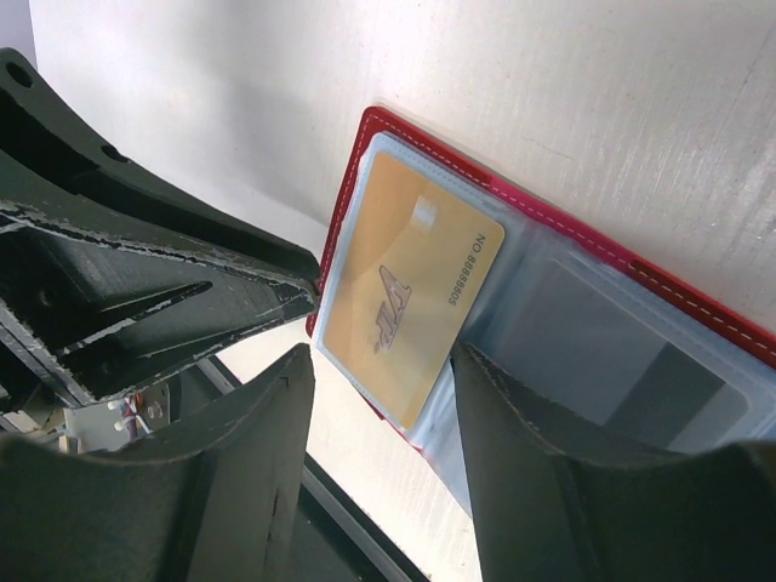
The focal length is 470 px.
Would moving the card holder at [618, 342] left or right bring it to the horizontal centre of the image?

left

Which way must the card holder at [618, 342] move to reach the gold card, left or right?

left

Would the fingertips end up short of the gold card if the gripper moved forward exactly 2 inches? (Y/N)

N

